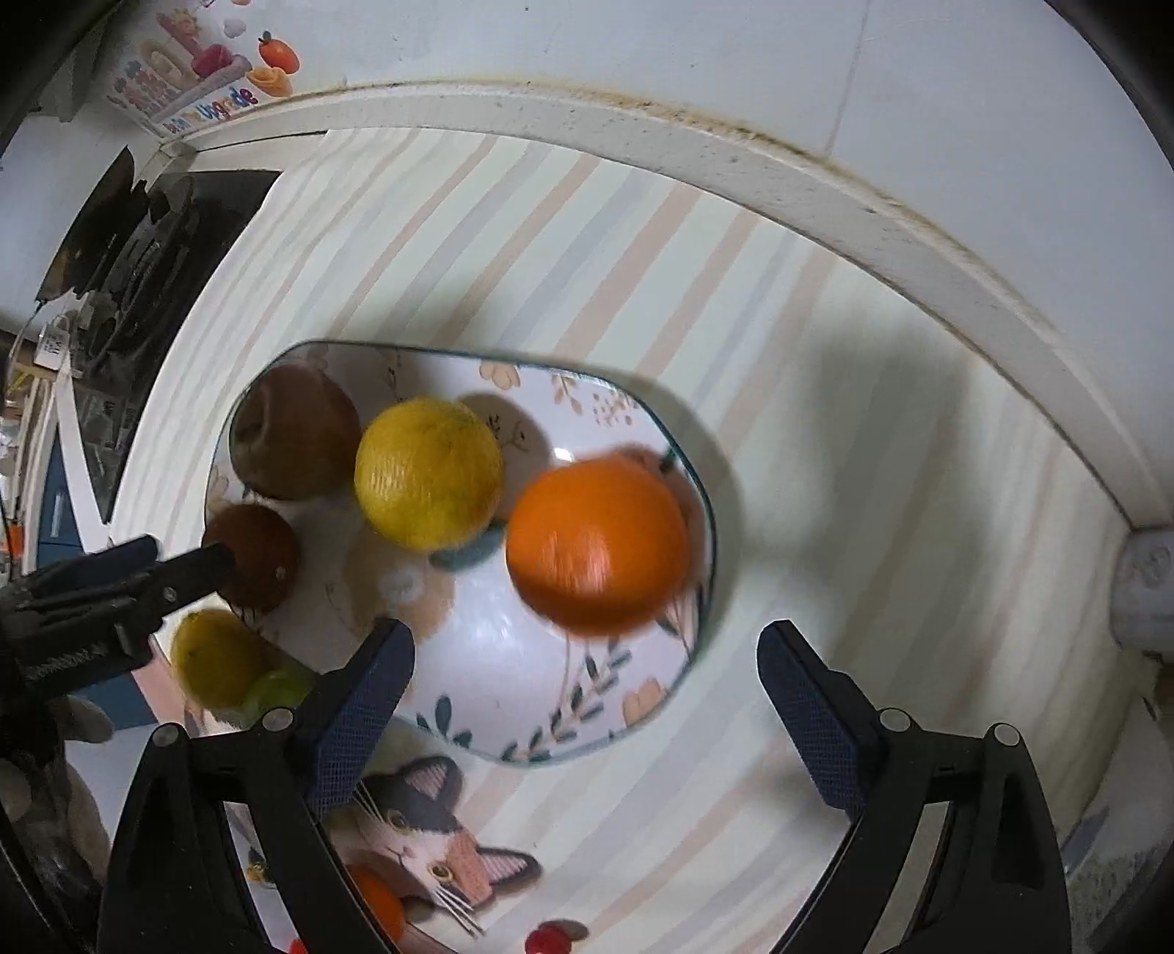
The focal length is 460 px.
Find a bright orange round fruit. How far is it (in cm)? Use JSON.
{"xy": [599, 541], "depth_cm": 13.2}
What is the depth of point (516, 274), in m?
0.21
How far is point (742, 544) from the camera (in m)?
0.18
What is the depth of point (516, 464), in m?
0.19
